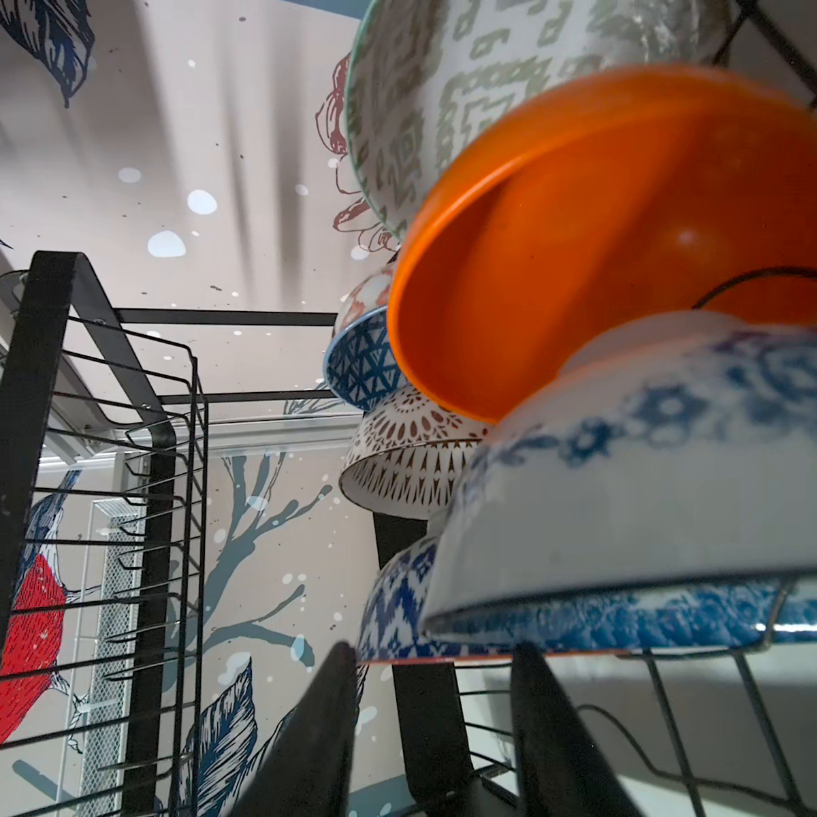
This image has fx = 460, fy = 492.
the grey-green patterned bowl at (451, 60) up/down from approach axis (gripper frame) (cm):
up: 11.8
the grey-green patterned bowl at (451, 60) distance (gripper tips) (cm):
18.7
